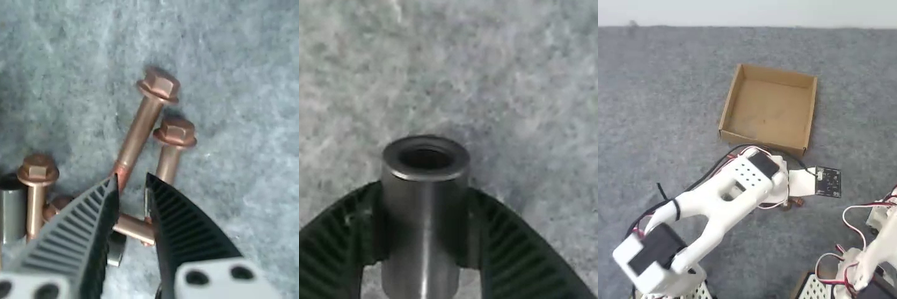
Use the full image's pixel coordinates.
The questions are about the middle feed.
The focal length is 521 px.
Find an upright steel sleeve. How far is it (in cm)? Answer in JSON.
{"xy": [423, 234], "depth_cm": 10.9}
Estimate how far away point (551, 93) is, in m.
0.119
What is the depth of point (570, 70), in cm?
11.7
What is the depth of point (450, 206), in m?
0.109
